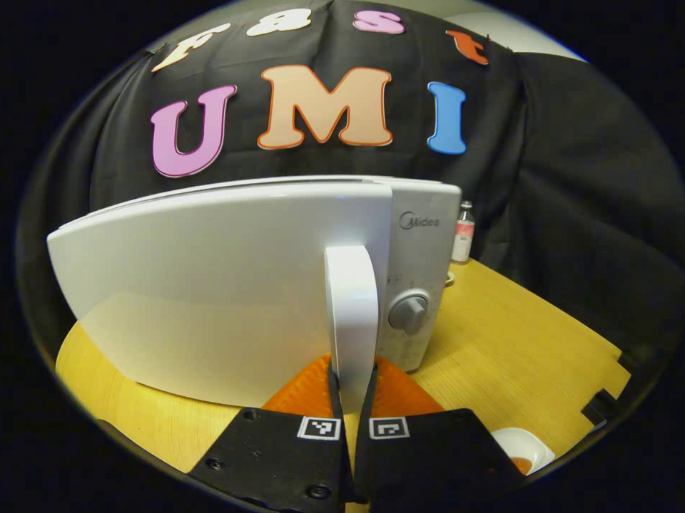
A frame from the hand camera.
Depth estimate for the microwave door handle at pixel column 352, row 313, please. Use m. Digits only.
0.095
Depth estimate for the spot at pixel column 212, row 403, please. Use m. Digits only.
0.175
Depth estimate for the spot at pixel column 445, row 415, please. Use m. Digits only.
0.061
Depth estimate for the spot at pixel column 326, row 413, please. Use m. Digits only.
0.075
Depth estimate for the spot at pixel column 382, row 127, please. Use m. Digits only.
0.500
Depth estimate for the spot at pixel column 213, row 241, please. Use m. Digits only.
0.104
